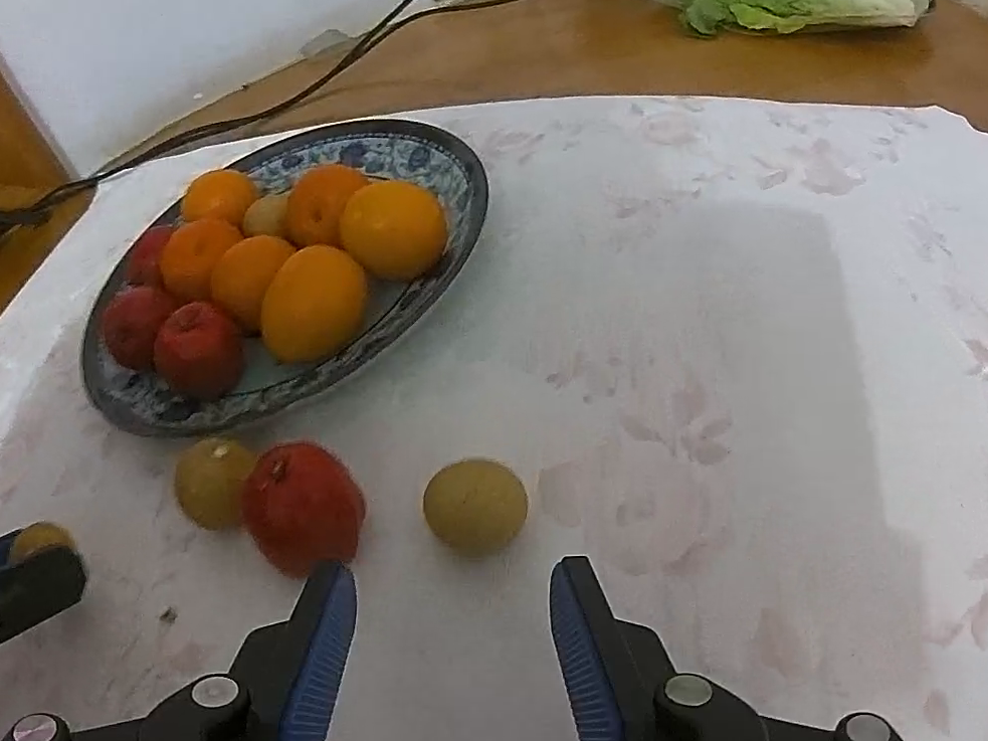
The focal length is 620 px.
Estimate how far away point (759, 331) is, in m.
0.167
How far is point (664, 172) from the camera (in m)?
0.219
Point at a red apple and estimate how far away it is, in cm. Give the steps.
Pixel: (301, 495)
Endpoints: (254, 539), (352, 478)
Apparent span = sqrt((352 - 254)^2 + (539 - 478)^2) = 115 px
Real span ≈ 2.8 cm
Depth = focal length * real span / apparent span = 620 * 2.8 / 115 = 15.1 cm
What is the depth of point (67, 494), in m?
0.203
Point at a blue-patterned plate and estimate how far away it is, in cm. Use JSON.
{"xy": [390, 150], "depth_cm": 25.7}
